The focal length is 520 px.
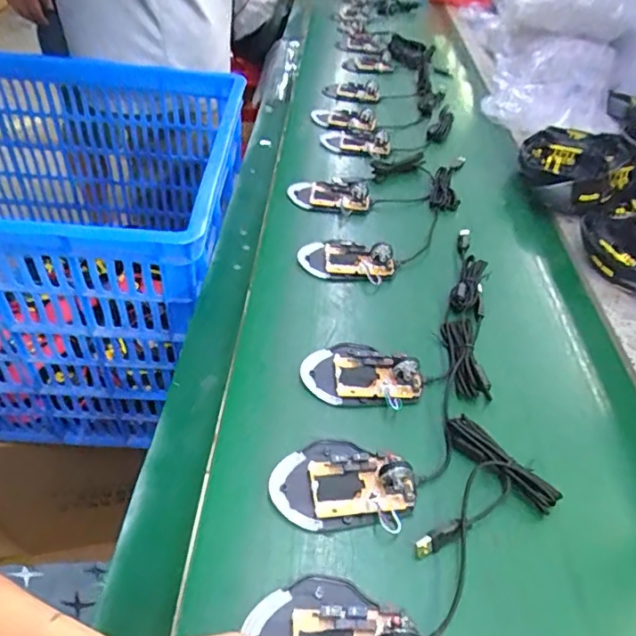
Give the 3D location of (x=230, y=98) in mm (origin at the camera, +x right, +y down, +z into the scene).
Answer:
(-137, -342, 805)

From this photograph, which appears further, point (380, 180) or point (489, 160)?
point (489, 160)

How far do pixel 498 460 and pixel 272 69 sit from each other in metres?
0.92

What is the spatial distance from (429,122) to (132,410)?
70.0 cm

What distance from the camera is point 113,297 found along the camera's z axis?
0.58 m

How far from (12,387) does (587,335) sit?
72.3 centimetres

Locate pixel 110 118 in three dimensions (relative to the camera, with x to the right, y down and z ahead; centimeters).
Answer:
(-35.3, -33.9, 88.0)

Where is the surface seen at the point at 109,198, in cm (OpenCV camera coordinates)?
(-39.3, -22.6, 97.4)

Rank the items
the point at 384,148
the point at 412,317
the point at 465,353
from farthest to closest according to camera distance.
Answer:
the point at 384,148
the point at 412,317
the point at 465,353

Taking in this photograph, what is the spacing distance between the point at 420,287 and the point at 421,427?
0.19m

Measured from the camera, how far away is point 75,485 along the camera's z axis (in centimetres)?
89.7

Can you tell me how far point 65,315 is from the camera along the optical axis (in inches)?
23.77

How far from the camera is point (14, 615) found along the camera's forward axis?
10.95 inches

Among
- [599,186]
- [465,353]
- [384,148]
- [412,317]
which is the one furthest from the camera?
[384,148]

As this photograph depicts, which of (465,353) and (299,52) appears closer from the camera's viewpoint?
(465,353)

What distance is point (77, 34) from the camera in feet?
2.69

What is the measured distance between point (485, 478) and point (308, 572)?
0.524 feet

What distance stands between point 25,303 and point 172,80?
0.46 m

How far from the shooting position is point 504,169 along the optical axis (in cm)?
80.5

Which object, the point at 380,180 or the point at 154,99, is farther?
the point at 154,99

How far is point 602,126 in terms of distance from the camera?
36.69 inches

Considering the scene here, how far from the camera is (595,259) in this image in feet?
2.05

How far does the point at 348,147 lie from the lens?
0.81 meters
